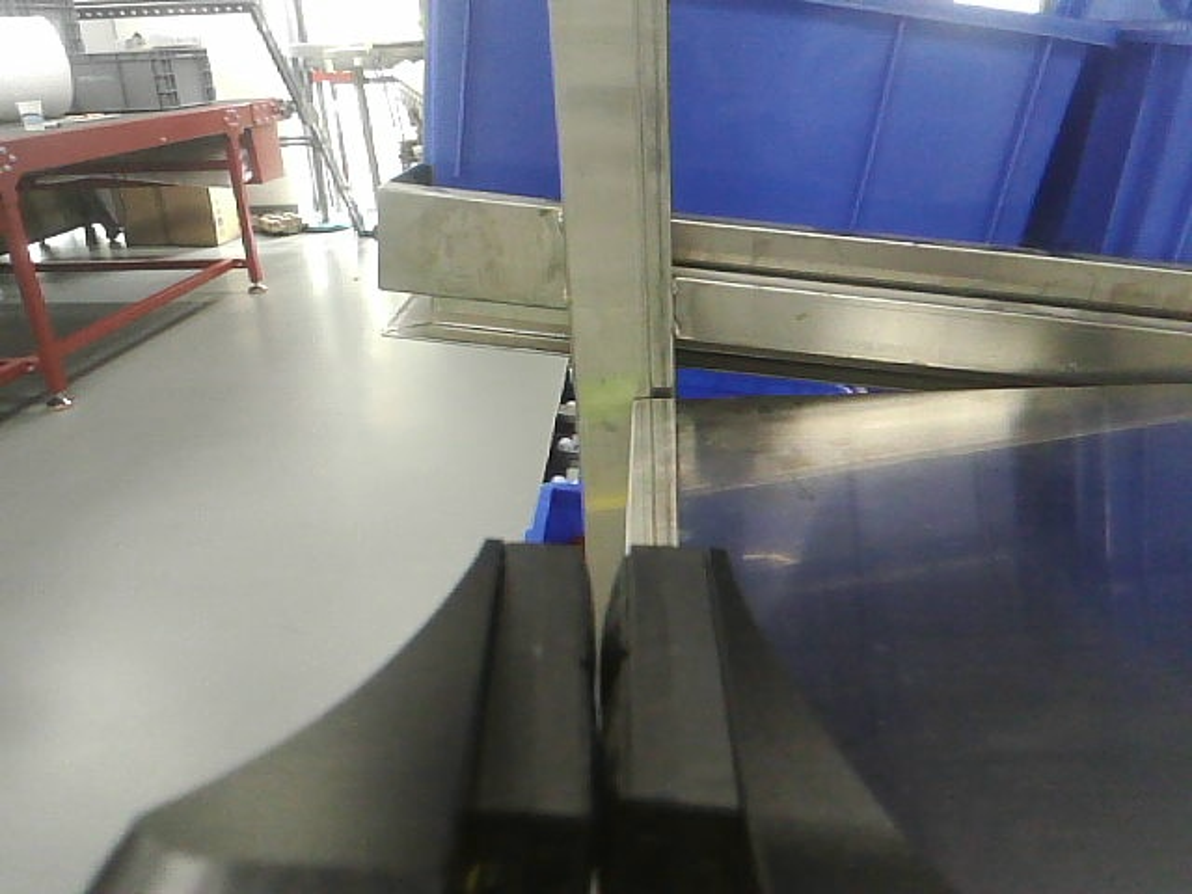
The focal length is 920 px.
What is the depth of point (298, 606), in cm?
168.5
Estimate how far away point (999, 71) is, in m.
0.634
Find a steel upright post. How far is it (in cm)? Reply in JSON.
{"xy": [613, 224], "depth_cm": 54.6}
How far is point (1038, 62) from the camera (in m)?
0.630
